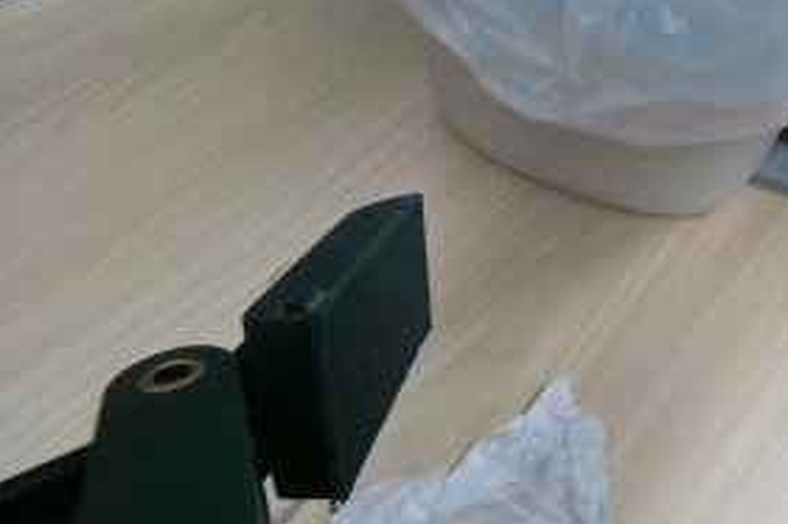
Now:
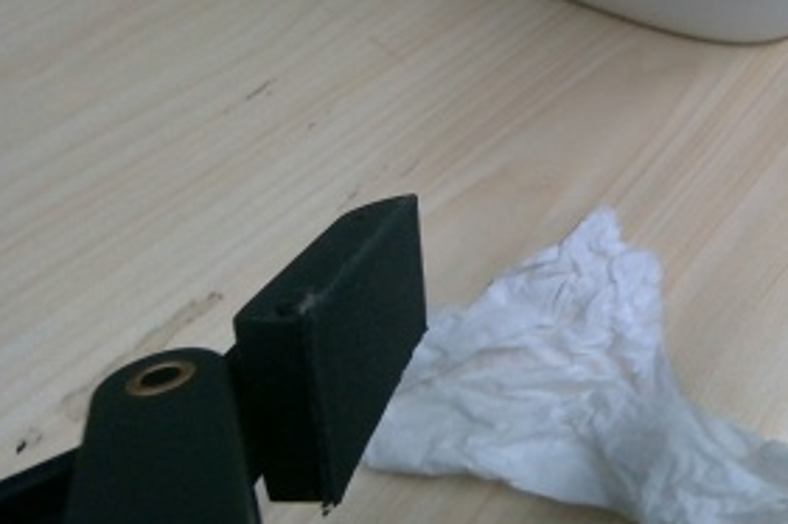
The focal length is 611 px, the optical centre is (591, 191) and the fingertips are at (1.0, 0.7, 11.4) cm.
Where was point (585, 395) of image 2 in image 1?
out of view
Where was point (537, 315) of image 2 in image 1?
[507, 474]
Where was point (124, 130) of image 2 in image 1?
[166, 317]
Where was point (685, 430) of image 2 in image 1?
out of view
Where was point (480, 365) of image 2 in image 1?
[463, 519]
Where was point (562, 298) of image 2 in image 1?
[526, 459]
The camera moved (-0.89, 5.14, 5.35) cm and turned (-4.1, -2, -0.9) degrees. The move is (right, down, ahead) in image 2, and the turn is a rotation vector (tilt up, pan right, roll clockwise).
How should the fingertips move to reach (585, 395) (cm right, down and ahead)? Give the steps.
In image 1: out of view, so can't triangulate
Depth: about 16.7 cm
Right of the camera = (x - centre x) * depth / focal length = (585 - 591) * 16.7 / 611 = -0.2 cm
Down from the camera = (y - centre y) * depth / focal length = (395 - 191) * 16.7 / 611 = 5.6 cm
From the fingertips = (right, down, depth) - fingertips = (-0.2, 5.6, 16.7) - (1.0, 0.7, 11.4) = (-1.2, 4.9, 5.3) cm
Between the fingers? no
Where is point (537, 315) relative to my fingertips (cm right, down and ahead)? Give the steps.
In image 1: (507, 474)
Lens distortion: small
Without the rotation = (507, 474) rotated by (4.1, 2, 0.9) degrees = (527, 420)
Parallax in y = 420 - 315 = 105 px
Pixels from centre = 420 - 191 = 229 px
Depth = (focal length * move down - pixels from centre * move ahead) / parallax = (611 * 5.14 - 229 * 5.35) / 105 = (3140.54 - 1225.15) / 105 = 1915.39 / 105 = 18.2 cm
Right of the camera = (x - centre x) * depth / focal length = (537 - 591) * 18.2 / 611 = -1.6 cm
Down from the camera = (y - centre y) * depth / focal length = (315 - 191) * 18.2 / 611 = 3.7 cm
From the fingertips = (right, down, depth) - fingertips = (-1.6, 3.7, 18.2) - (1.0, 0.7, 11.4) = (-2.6, 3.0, 6.8) cm
Between the fingers? no
